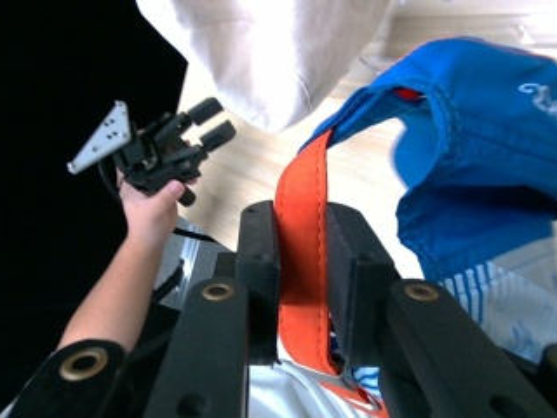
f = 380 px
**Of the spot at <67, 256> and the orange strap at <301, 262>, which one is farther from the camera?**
the spot at <67, 256>

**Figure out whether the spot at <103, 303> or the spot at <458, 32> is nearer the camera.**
the spot at <458, 32>

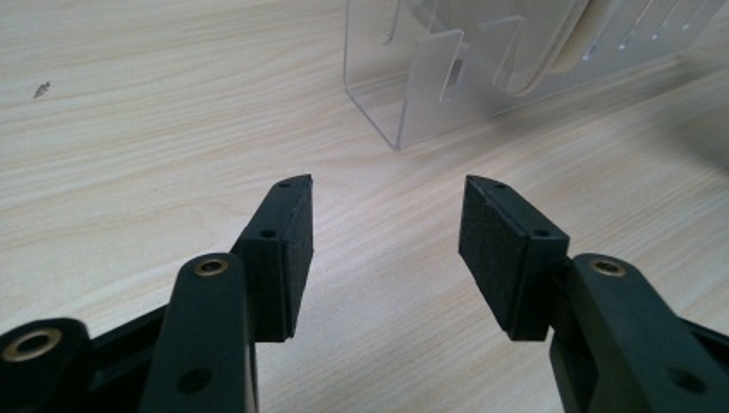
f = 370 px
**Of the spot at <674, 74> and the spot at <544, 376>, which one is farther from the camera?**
the spot at <674, 74>

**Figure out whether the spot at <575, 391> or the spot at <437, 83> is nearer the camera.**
the spot at <575, 391>

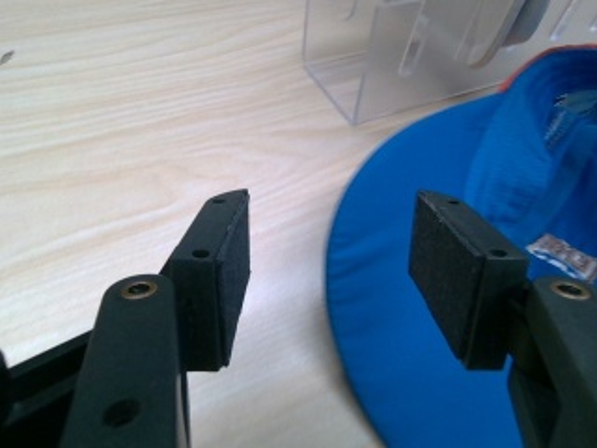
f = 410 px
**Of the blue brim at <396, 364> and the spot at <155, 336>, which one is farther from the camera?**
the blue brim at <396, 364>

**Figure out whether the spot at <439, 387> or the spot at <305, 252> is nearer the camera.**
the spot at <439, 387>

